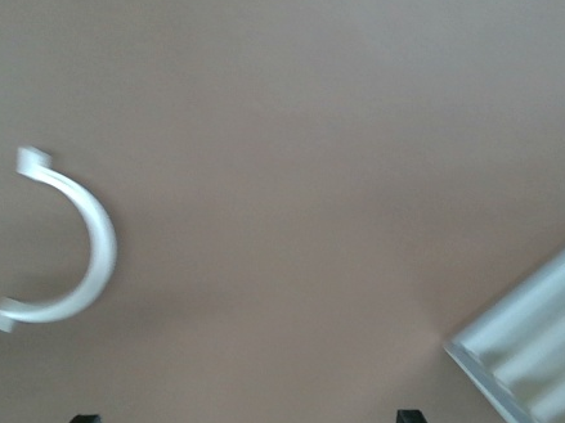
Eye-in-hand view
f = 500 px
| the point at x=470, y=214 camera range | 568 mm |
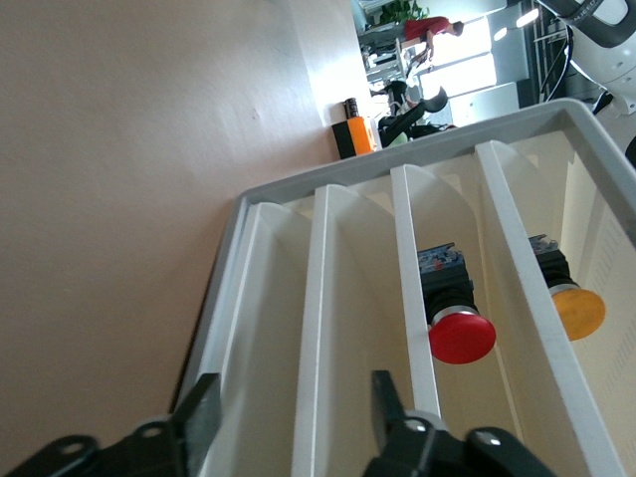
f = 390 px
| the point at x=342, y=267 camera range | 323 mm |
